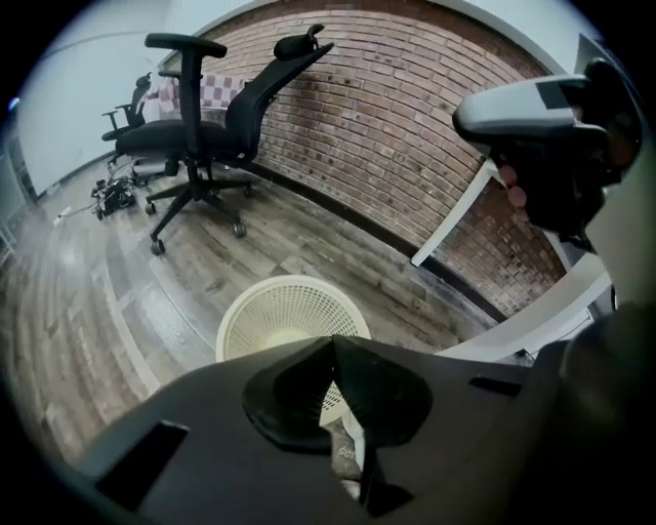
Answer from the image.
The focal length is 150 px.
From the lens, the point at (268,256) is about 26 inches away.
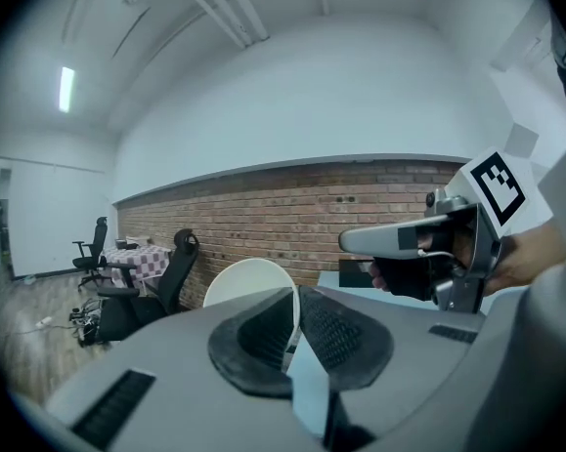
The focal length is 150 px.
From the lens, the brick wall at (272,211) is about 39 inches away.
